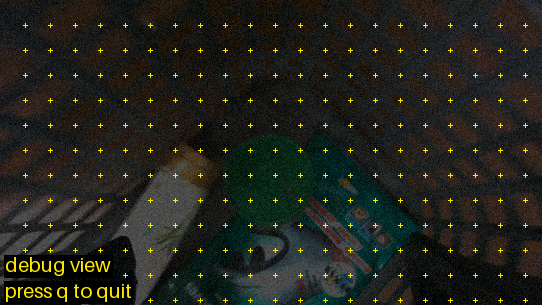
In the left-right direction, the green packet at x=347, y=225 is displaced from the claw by 7.4 centimetres to the right.
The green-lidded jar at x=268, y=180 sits 20.2 centimetres from the camera.
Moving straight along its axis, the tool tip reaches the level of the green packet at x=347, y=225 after 13.6 centimetres.
